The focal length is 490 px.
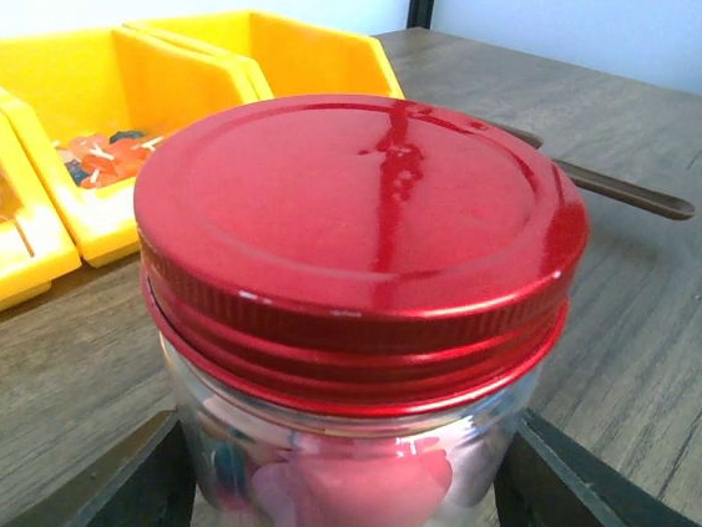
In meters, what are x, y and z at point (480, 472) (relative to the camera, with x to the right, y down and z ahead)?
(0.019, 0.031, 0.073)

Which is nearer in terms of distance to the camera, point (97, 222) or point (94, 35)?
point (97, 222)

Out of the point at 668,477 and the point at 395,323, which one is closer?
the point at 395,323

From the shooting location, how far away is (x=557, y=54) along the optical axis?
68.9cm

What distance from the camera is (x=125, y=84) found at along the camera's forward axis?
34.7 centimetres

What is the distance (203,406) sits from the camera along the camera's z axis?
0.208ft

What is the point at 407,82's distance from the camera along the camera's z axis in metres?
0.534

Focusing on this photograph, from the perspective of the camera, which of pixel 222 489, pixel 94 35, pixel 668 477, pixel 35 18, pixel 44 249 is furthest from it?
pixel 35 18

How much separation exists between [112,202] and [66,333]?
0.060 metres

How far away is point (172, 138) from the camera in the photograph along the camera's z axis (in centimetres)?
7.2

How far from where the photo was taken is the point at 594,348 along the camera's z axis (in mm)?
222

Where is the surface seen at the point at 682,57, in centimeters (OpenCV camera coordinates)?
(40.1, -24.9, 59.1)

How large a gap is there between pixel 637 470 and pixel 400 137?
16.4 centimetres

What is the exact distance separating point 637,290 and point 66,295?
0.943 feet

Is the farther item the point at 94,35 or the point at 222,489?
the point at 94,35

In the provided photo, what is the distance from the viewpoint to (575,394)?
20.0 cm

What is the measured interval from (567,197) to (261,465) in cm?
5.4

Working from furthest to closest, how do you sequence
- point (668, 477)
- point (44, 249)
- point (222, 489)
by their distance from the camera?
point (44, 249)
point (668, 477)
point (222, 489)

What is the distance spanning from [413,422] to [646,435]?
173mm

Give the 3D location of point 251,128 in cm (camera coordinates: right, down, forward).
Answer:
(-1.6, -2.1, 7.6)

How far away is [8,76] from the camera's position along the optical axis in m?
0.300

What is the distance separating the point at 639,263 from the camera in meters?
0.281

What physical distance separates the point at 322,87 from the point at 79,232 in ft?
0.787
